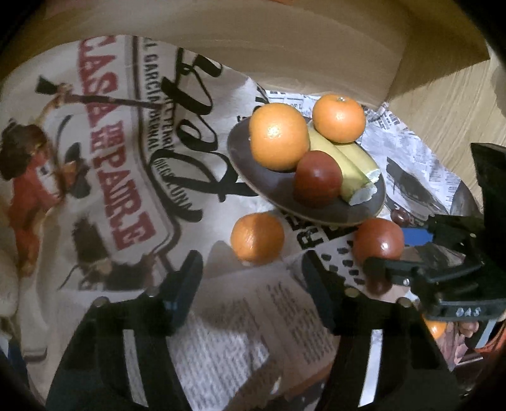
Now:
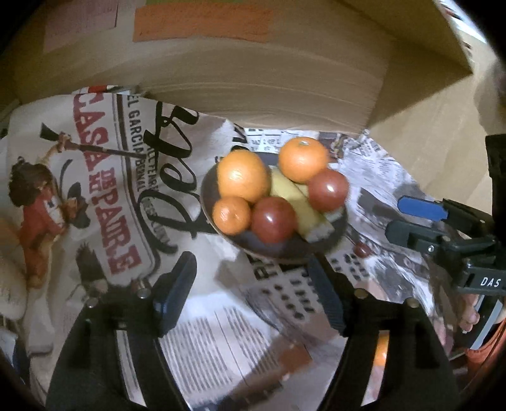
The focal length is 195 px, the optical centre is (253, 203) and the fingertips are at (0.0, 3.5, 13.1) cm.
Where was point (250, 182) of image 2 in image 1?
[289, 136]
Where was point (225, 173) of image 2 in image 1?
[260, 126]
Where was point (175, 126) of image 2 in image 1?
[197, 76]
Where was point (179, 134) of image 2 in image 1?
[200, 86]
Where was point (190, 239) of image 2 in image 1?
[218, 202]
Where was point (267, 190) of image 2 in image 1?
[306, 147]
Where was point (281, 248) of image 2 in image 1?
[326, 211]
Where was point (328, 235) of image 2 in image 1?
[370, 198]
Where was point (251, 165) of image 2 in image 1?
[288, 119]
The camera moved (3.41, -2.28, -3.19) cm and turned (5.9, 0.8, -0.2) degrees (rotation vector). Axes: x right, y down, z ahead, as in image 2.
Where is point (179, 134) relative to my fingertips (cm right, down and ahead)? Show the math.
In image 1: (200, 86)
Lens distortion: too large to triangulate
Estimated depth ≈ 23.0 cm
Right of the camera ≈ -9.7 cm
Down from the camera ≈ -9.1 cm
From the fingertips = (right, down, depth) − fingertips = (-9.7, -9.1, 23.0) − (0.0, 3.5, 13.1) = (-9.7, -12.6, 9.9) cm
Would closing now pinch that exact spot? no
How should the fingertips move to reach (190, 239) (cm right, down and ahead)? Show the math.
In image 1: (218, 202)
Lens distortion: too large to triangulate
Estimated depth ≈ 20.2 cm
Right of the camera ≈ -6.8 cm
Down from the camera ≈ 3.8 cm
From the fingertips = (right, down, depth) − fingertips = (-6.8, 3.8, 20.2) − (0.0, 3.5, 13.1) = (-6.8, 0.3, 7.1) cm
Would closing now pinch that exact spot? no
